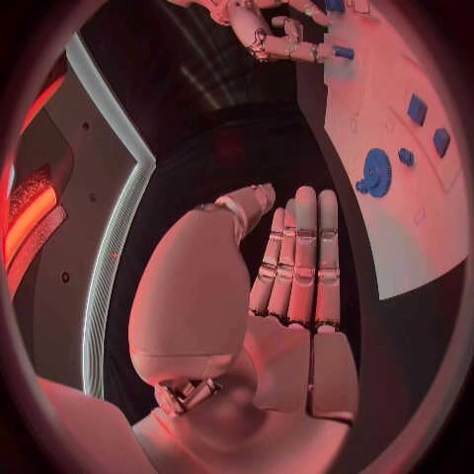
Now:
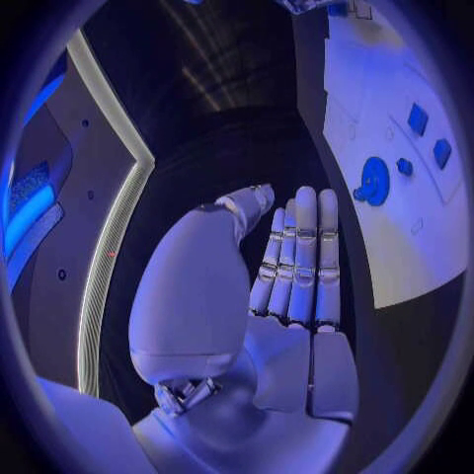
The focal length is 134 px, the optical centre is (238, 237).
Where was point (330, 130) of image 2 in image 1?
[331, 124]
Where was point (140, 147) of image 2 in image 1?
[141, 148]
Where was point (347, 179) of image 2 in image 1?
[349, 171]
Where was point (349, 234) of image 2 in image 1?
[352, 226]
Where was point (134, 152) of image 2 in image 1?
[135, 153]
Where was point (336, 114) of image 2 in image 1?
[336, 107]
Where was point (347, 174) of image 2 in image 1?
[349, 167]
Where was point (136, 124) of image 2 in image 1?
[136, 126]
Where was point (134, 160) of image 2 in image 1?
[135, 161]
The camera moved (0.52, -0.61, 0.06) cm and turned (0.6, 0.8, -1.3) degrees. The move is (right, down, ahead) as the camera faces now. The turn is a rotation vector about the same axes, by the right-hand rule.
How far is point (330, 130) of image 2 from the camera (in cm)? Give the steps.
Match in image 1: (331, 124)
Lens distortion: too large to triangulate
Depth by eye ≈ 26.5 cm
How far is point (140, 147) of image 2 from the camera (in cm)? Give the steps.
Match in image 1: (141, 148)
Lens distortion: too large to triangulate
Depth by eye ≈ 143.5 cm
